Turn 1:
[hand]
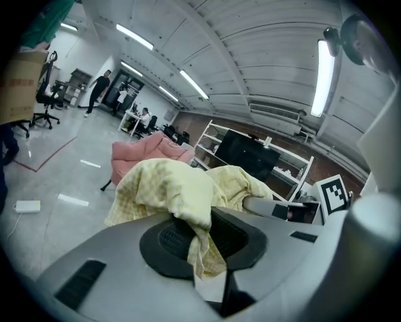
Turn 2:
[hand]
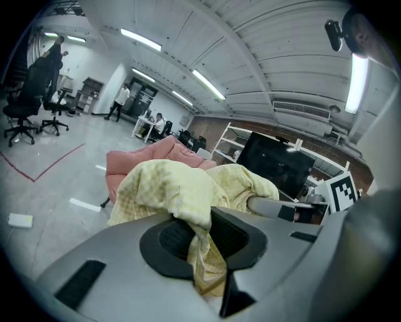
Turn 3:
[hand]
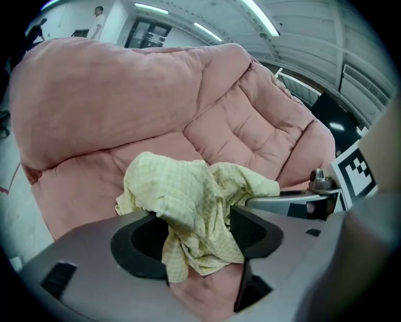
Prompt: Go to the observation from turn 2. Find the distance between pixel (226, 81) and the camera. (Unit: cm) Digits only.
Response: 222

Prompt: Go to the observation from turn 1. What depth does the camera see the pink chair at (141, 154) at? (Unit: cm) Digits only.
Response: 101

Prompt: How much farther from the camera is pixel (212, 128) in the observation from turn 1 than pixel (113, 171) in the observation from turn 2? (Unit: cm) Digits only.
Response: 329

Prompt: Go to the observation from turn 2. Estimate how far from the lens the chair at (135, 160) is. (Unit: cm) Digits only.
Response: 70

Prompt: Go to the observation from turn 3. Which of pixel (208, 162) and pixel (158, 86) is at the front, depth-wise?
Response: pixel (158, 86)

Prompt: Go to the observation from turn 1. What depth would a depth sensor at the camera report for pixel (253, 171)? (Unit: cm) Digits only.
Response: 172

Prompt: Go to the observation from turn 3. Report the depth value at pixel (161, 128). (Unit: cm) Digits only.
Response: 21

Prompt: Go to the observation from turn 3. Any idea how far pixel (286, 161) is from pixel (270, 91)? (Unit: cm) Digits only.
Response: 26

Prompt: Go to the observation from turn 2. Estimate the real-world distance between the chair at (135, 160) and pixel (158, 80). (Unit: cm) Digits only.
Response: 507

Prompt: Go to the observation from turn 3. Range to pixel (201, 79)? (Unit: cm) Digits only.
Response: 22

